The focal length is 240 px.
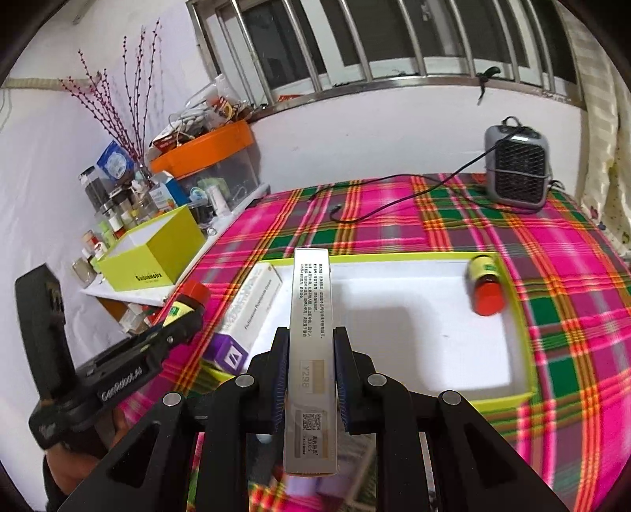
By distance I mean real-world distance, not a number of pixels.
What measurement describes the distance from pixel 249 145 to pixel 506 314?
0.679 meters

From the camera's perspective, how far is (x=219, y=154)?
1.646 ft

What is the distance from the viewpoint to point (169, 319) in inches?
7.16

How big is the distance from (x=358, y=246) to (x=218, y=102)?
56.5 centimetres

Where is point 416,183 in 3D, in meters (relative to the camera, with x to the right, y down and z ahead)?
(0.205, -0.176, 0.433)

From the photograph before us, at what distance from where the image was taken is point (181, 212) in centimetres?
43.5

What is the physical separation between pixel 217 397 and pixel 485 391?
18.9 centimetres

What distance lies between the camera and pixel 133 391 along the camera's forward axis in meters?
0.103

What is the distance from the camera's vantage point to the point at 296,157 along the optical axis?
655 millimetres

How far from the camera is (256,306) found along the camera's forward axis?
10.09 inches

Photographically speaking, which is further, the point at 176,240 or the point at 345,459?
the point at 176,240

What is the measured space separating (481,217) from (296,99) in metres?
0.547

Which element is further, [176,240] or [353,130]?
[353,130]

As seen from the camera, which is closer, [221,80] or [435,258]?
[435,258]

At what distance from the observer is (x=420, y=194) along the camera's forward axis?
1.289 ft

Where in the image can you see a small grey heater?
(516,171)

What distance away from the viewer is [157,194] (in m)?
0.561

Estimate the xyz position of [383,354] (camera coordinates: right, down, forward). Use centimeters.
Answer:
(6.1, 7.2, 19.8)

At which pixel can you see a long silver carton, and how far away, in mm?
(311, 355), 106 mm

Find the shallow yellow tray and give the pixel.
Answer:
[526,346]
